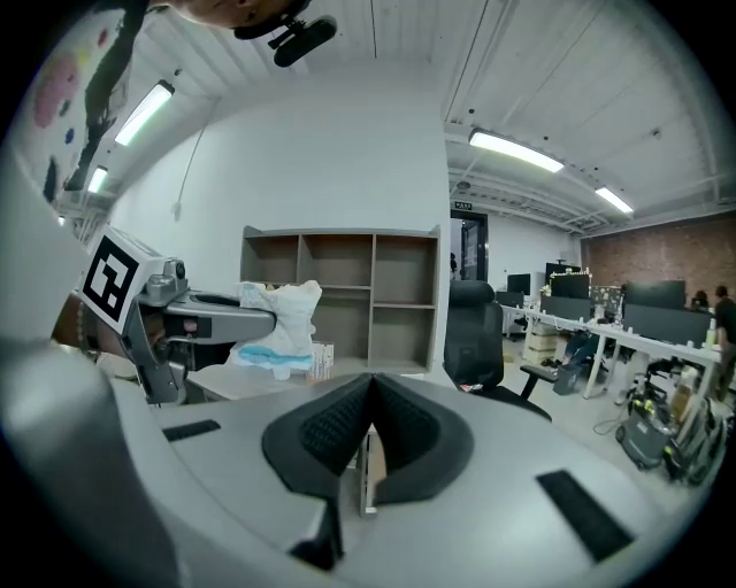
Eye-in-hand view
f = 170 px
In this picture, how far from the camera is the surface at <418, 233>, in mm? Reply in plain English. 653 mm.
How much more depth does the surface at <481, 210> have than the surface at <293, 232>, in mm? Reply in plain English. Around 2621 mm deeper.
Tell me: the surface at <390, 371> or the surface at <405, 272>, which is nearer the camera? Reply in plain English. The surface at <390, 371> is closer.
